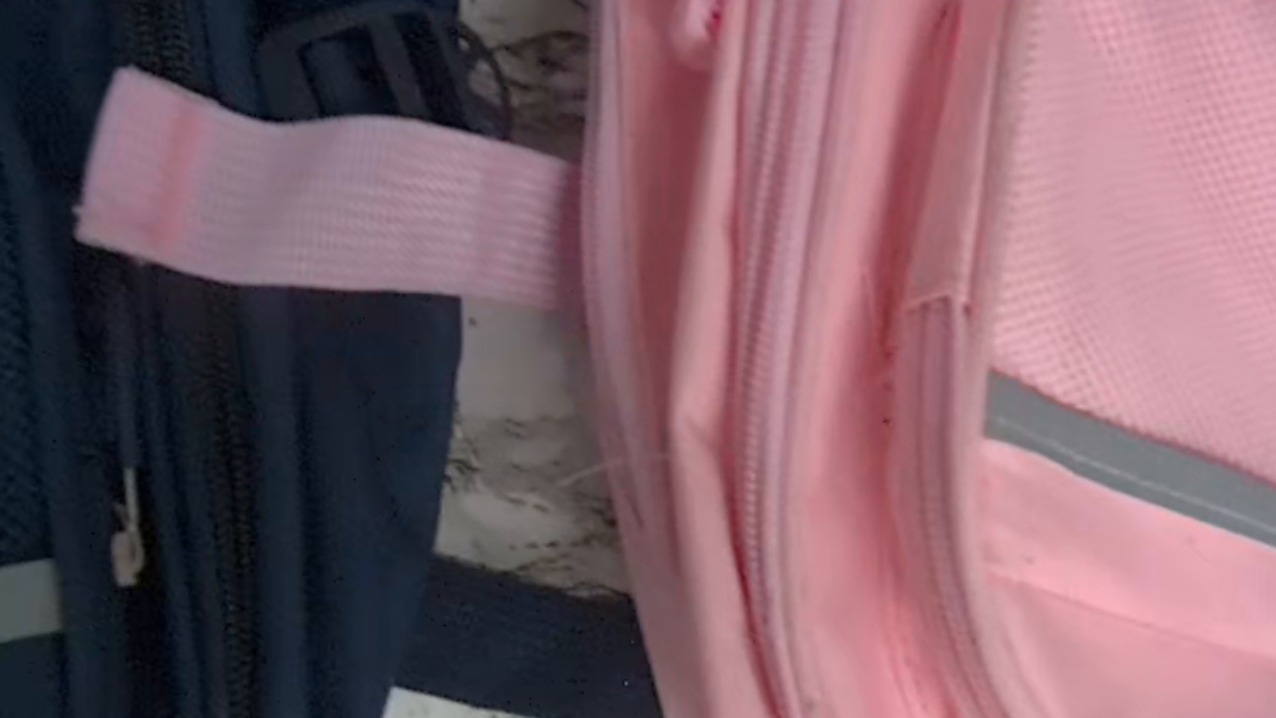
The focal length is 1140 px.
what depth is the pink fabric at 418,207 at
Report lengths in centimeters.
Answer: Roughly 17.6 centimeters from the viewpoint.
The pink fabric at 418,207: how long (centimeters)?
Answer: Probably 7.4 centimeters.
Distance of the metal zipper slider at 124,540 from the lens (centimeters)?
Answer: The camera is 16.0 centimeters from the metal zipper slider at 124,540.
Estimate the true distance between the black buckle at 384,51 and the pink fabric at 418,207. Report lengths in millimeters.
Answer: Looks like 24 millimeters.
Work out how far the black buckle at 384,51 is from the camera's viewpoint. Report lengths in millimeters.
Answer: It's 177 millimeters away.
